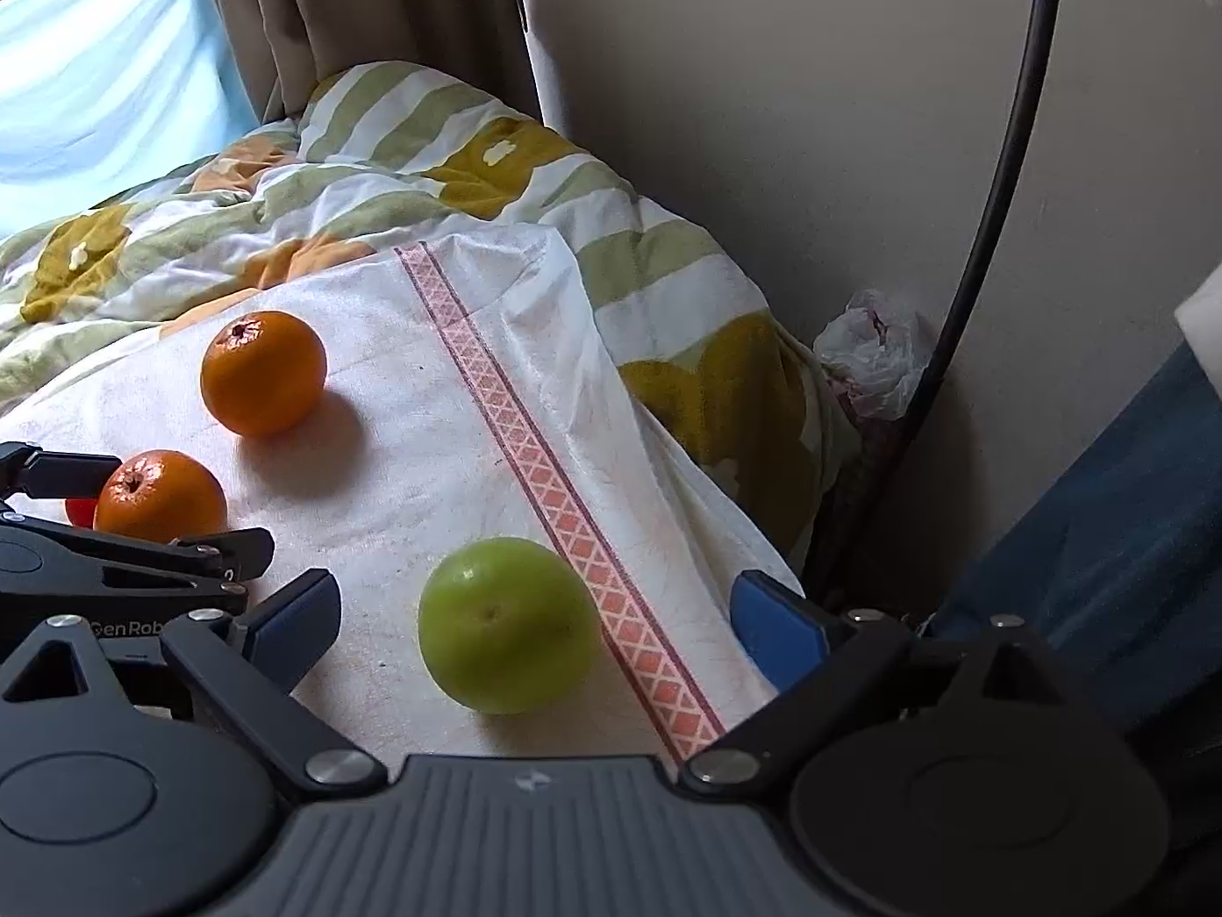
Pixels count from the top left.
<question>If a photographer sorted just the green apple and the orange @ x=264, y=367 into near and far layers, would the orange @ x=264, y=367 go in the background or the foreground?</question>
<answer>The background</answer>
<question>Someone says the green apple is nearer to the camera than the orange @ x=264, y=367. Are they right?</question>
<answer>Yes</answer>
<question>Turn the photo upside down with a half-turn. Is the green apple then to the left or right of the orange @ x=264, y=367?</question>
<answer>Left</answer>
<question>Would nudging the orange @ x=264, y=367 rightward in the camera's view give it more room from the green apple?</question>
<answer>No</answer>
